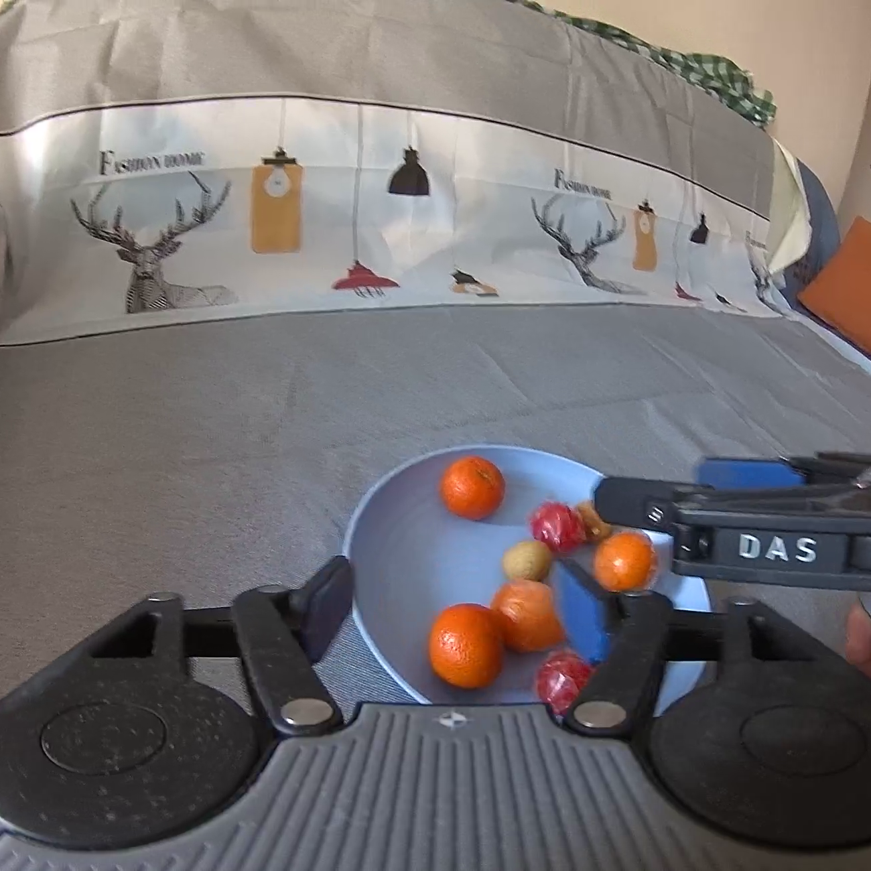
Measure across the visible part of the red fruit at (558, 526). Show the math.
Real size ≈ 3.3 cm
Opposite edges: (535, 511), (582, 543)
Size in pixels = sqrt((582 - 535)^2 + (543 - 511)^2) = 57 px
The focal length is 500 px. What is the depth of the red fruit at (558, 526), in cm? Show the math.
Distance = focal length * real size / size in pixels = 500 * 3.3 / 57 = 28.9 cm
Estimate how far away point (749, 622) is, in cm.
8.0
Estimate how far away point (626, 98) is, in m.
0.666
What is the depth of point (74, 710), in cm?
4.8
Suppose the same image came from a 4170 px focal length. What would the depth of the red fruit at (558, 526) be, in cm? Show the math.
Distance = focal length * real size / size in pixels = 4170 * 3.3 / 57 = 241.4 cm
